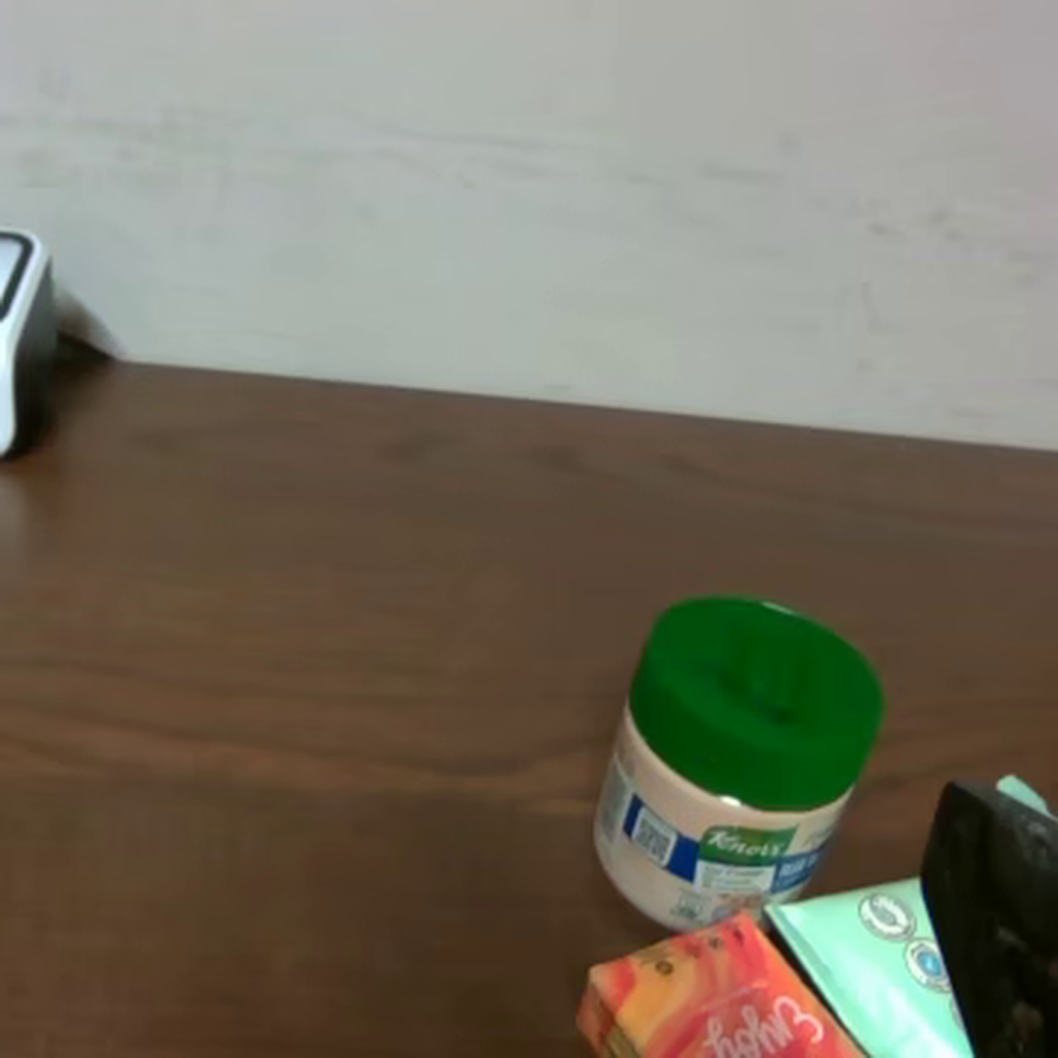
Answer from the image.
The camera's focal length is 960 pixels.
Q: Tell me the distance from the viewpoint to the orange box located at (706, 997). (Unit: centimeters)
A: 23.5 cm
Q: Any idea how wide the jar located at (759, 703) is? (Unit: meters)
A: 0.061 m
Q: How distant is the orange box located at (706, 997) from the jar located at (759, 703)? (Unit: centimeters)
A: 7.5 cm
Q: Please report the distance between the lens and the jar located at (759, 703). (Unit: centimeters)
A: 25.4 cm
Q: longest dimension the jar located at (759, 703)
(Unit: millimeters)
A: 99 mm
